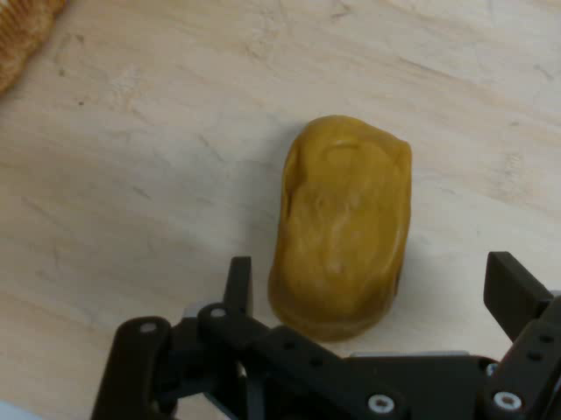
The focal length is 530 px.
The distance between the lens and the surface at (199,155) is 23 centimeters.
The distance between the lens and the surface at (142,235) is 23 centimeters.
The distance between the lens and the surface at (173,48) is 24 centimeters.
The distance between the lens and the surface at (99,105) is 24 centimeters.
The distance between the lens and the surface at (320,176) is 19 centimeters.
